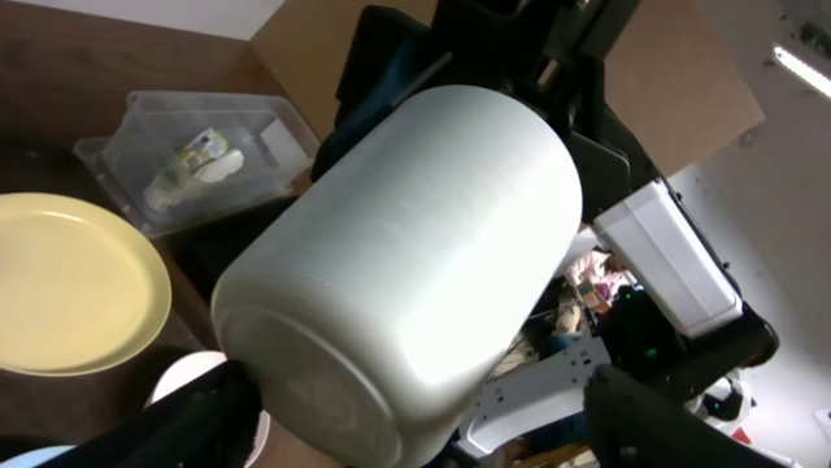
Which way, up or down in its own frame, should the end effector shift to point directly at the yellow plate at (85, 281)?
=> Down
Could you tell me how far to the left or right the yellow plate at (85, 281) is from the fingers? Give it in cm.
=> Left 32.5 centimetres
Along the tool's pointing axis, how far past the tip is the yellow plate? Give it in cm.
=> 27.3 centimetres
